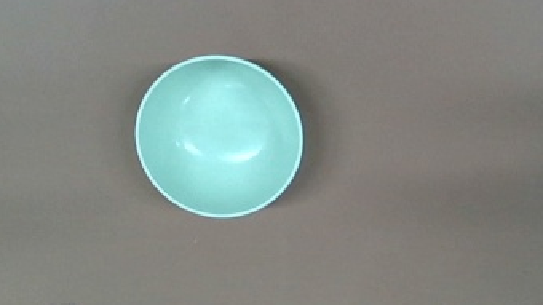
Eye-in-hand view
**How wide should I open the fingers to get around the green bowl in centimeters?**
Around 13.6 centimeters, I'd say.

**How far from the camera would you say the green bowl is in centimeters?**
Close to 54.0 centimeters.

